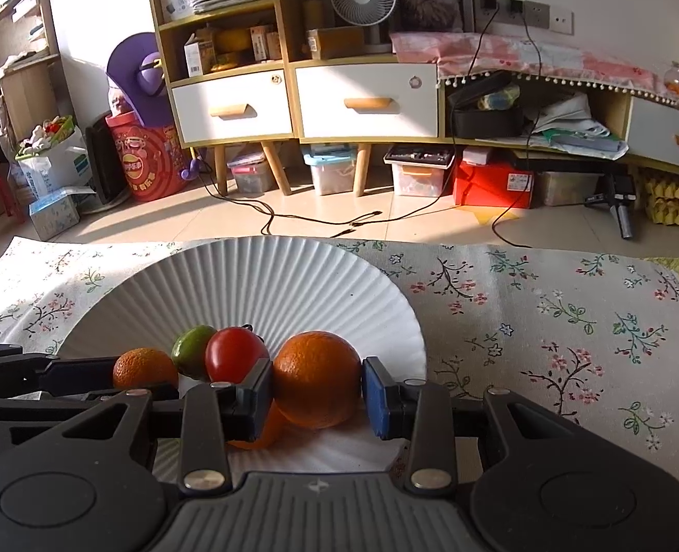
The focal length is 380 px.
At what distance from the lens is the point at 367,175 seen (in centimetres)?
105.7

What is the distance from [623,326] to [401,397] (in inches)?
7.60

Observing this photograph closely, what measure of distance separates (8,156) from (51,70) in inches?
17.05

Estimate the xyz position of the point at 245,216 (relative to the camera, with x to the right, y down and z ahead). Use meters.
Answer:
(-0.256, -0.163, 1.021)

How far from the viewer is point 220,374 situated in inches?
6.73

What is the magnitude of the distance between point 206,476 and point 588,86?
3.362 ft

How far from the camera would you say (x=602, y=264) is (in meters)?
0.24

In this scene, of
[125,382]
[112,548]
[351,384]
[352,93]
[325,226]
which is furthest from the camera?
[325,226]

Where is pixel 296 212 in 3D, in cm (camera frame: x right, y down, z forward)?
(-11.4, -16.9, 101.5)

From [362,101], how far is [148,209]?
2.502 feet

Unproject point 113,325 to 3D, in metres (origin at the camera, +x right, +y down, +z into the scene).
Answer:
(-0.136, 0.030, 0.204)

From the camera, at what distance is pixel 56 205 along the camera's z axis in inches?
42.08

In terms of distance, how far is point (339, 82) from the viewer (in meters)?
0.83

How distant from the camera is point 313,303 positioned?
8.48 inches

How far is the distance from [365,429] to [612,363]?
0.502 ft

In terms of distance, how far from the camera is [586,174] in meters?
0.86

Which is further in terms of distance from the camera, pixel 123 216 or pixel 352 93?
pixel 123 216

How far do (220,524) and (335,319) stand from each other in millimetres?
161

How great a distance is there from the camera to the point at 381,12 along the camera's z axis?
2.635 ft

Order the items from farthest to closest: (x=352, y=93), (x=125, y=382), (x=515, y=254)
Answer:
(x=352, y=93) → (x=515, y=254) → (x=125, y=382)

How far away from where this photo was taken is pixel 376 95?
33.16 inches

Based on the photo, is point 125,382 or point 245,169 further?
point 245,169

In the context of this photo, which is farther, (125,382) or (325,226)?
(325,226)
